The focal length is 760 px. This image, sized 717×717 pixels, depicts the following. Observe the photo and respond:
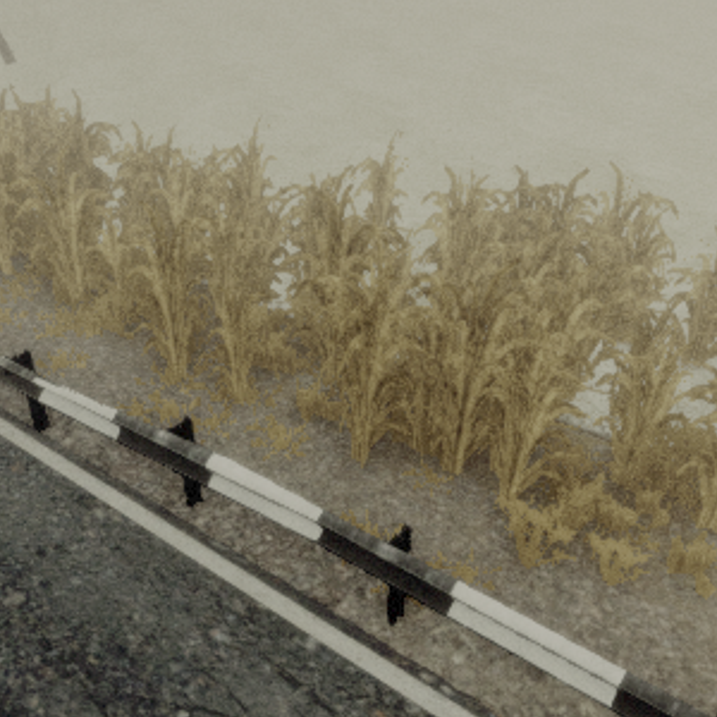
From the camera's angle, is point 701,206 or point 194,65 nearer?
point 701,206

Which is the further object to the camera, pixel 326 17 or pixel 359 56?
pixel 326 17

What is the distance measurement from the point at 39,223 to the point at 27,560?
6.25 meters

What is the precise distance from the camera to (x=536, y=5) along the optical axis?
29084 millimetres

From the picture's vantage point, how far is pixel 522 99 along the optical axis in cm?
1952

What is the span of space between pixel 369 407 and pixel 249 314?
5.15 feet

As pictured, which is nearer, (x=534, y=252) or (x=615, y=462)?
(x=615, y=462)

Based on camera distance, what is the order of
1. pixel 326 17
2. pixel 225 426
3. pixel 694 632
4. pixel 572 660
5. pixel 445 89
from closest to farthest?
pixel 572 660, pixel 694 632, pixel 225 426, pixel 445 89, pixel 326 17

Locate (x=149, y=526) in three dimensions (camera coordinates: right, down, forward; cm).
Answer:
(-173, 139, 602)

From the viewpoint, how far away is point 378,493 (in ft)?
22.0

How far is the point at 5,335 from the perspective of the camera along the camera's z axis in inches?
342

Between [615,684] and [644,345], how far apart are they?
4.40 metres

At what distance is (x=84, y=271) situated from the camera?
9.29m

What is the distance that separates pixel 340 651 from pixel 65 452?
3.30 meters

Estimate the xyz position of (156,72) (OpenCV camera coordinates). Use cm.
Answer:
(-576, -793, 2157)

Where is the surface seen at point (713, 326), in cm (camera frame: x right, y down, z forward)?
(377, -31, 883)

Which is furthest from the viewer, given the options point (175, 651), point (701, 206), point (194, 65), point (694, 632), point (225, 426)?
point (194, 65)

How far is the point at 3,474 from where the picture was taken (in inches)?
253

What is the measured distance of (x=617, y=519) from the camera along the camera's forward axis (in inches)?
252

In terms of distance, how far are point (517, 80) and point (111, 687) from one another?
19553 mm

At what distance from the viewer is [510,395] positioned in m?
6.14

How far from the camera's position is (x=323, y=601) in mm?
5635

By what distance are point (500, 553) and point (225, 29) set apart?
24.2 m
